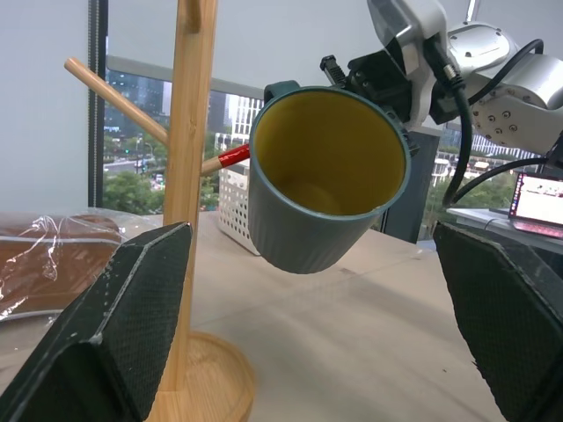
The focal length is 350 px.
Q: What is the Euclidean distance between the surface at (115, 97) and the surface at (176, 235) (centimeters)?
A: roughly 14.3 cm
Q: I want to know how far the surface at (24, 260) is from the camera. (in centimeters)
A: roughly 31.8 cm
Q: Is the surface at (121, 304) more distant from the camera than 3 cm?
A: yes
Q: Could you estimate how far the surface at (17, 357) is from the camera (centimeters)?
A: roughly 27.4 cm
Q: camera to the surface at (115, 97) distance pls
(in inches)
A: roughly 7.6 in
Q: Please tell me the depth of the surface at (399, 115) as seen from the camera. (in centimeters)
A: roughly 25.2 cm
